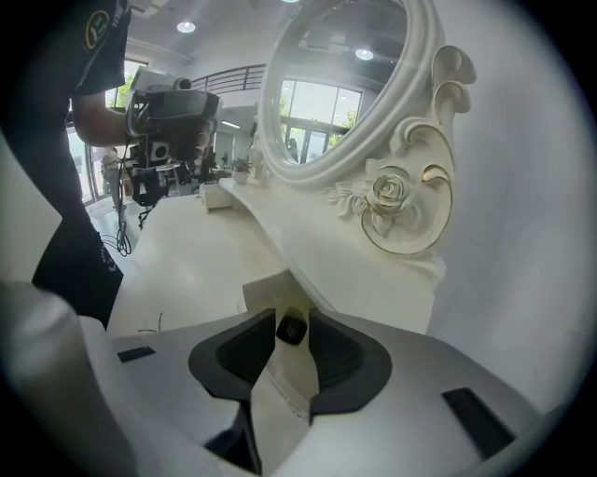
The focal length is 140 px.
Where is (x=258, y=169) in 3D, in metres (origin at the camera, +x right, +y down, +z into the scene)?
(-0.148, -0.266, 0.495)

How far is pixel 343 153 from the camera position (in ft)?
0.695

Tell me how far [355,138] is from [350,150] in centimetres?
2.2

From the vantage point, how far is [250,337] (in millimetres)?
71

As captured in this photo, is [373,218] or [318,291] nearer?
[318,291]

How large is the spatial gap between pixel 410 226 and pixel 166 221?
60.7 centimetres

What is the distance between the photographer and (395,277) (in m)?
0.173

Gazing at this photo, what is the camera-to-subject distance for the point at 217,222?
1.312ft

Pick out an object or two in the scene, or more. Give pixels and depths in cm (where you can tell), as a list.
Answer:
- gold-edged rose ornament (386, 191): 17.0 cm
- drawer (263, 291)
- makeup stick (291, 331)

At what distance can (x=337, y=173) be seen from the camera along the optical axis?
0.233 m

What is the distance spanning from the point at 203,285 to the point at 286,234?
169 mm

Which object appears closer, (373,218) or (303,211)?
(373,218)

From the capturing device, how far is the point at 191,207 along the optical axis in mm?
465

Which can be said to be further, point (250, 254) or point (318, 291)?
point (250, 254)

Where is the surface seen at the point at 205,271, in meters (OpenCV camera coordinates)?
(-0.174, 0.062, 0.237)

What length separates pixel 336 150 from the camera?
22.2 centimetres

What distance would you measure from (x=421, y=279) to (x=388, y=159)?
17.1 centimetres

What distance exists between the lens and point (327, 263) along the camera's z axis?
7.45 inches
